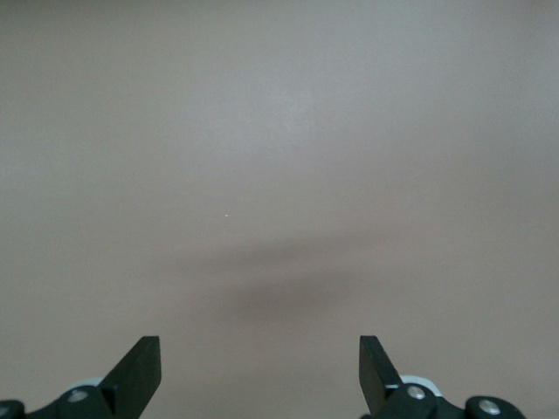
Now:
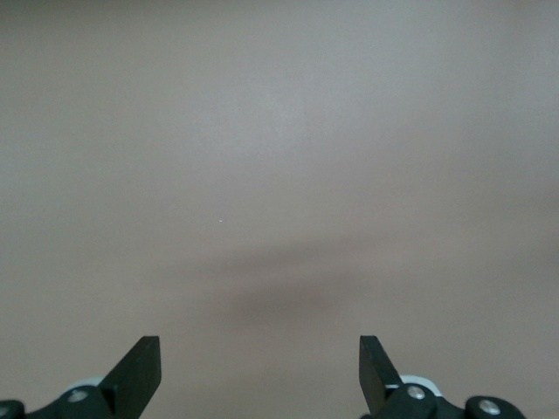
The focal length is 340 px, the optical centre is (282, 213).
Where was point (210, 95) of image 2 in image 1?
[218, 87]
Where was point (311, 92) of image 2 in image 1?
[320, 87]
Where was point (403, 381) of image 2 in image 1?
on the gripper
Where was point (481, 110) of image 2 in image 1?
[491, 110]
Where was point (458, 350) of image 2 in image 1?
[459, 350]
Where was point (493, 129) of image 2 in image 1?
[503, 130]
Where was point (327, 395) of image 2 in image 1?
[328, 393]
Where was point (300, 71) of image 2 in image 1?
[310, 65]
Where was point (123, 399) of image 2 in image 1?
on the gripper
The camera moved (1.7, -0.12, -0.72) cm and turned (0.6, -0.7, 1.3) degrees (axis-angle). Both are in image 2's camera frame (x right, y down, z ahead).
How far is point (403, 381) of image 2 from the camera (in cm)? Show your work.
Match in image 1: it moves with the camera, so can't triangulate
Depth by eye: about 11.6 cm
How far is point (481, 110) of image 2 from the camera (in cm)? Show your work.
Match in image 1: (491, 110)
Lens distortion: small
Corrected for the turn = (491, 110) rotated by (-0.6, 0.7, -1.3) degrees = (494, 108)
Disparity in x = 494 - 481 = 13 px
Pixels from centre = 494 - 282 = 212 px
Depth = (focal length * move right - pixels from centre * move ahead) / disparity = (340 * 1.7 - 212 * (-0.72)) / 13 = (578 - (-152.64)) / 13 = 730.64 / 13 = 56.2 cm
